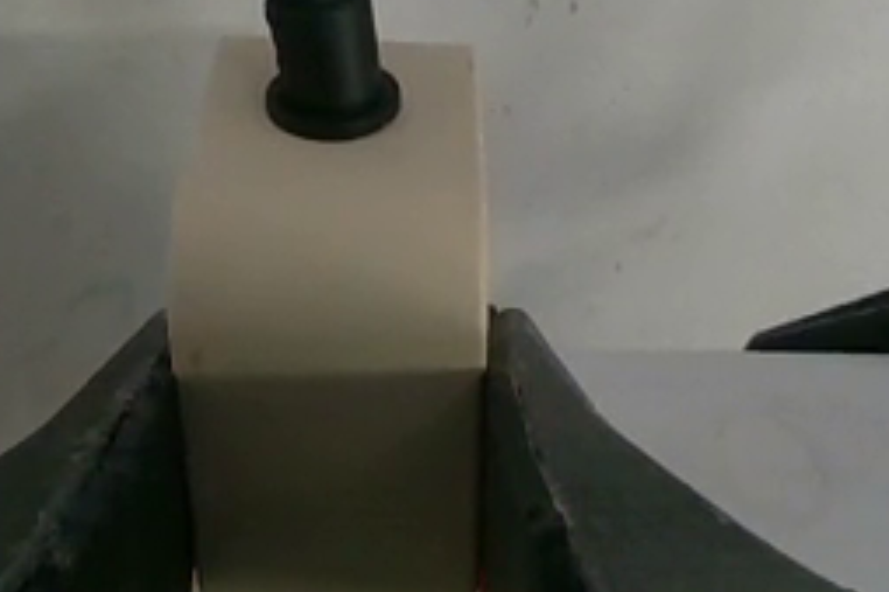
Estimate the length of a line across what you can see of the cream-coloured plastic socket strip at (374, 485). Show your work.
Actual size ≈ 2.6 cm
Edge pixels: (194, 485), (474, 485)
Apparent size = 474 - 194 = 280 px
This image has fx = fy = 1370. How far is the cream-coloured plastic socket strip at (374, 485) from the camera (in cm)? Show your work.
Distance = focal length · actual size / apparent size = 1370 · 2.6 / 280 = 12.7 cm
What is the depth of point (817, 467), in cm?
16.1
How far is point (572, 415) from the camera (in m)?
0.111
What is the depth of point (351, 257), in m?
0.119
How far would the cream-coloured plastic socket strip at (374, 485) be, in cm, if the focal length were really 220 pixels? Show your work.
Distance = focal length · actual size / apparent size = 220 · 2.6 / 280 = 2.0 cm
